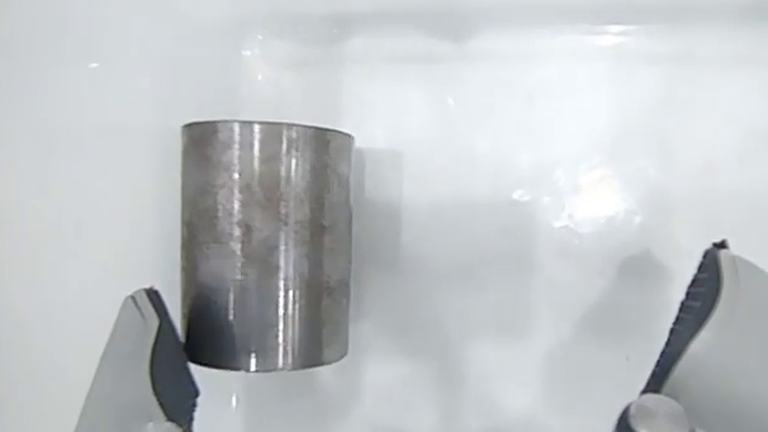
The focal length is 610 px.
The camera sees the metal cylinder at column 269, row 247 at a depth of 12.1 centimetres.
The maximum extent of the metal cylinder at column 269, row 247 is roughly 5.0 centimetres.
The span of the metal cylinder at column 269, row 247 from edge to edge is 3.5 centimetres.
